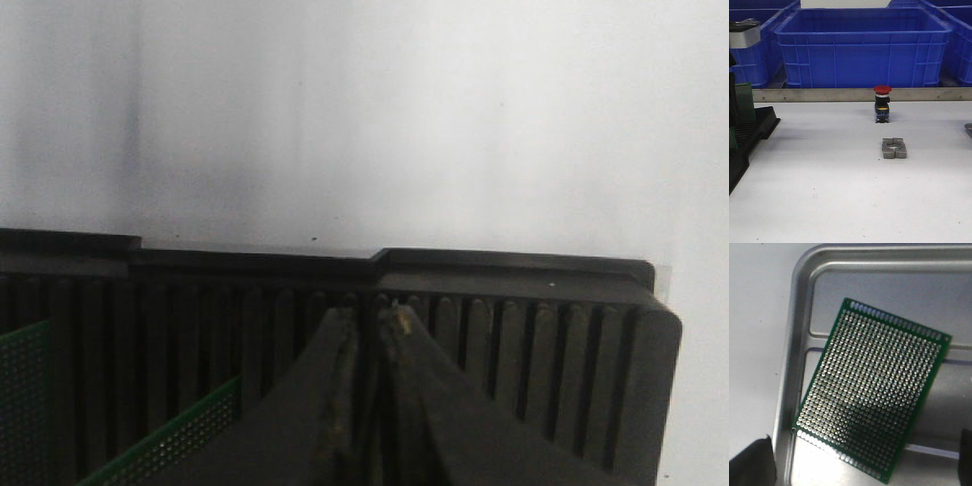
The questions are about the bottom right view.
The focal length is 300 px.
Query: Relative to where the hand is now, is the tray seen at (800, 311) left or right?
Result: Measured against the claw, the tray seen at (800, 311) lies left.
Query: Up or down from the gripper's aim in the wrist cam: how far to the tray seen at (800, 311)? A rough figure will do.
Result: Viewed through the wrist-mounted camera, the tray seen at (800, 311) is displaced vertically from the gripper's boresight by 2in up.
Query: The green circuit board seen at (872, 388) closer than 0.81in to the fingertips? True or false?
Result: false
